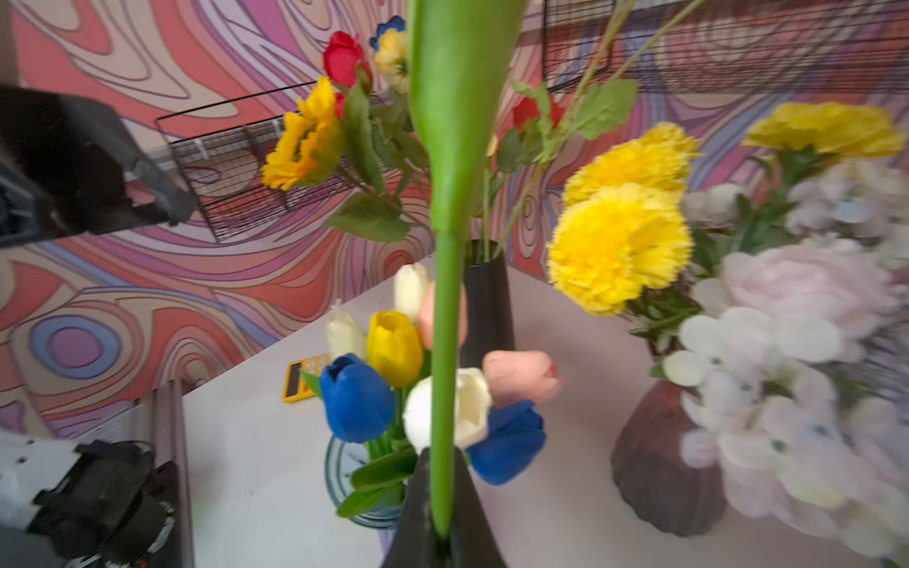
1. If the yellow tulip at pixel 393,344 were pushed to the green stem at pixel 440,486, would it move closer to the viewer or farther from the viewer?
closer
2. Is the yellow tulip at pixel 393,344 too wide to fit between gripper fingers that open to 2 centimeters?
yes
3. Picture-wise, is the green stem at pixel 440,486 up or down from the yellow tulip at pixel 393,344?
down
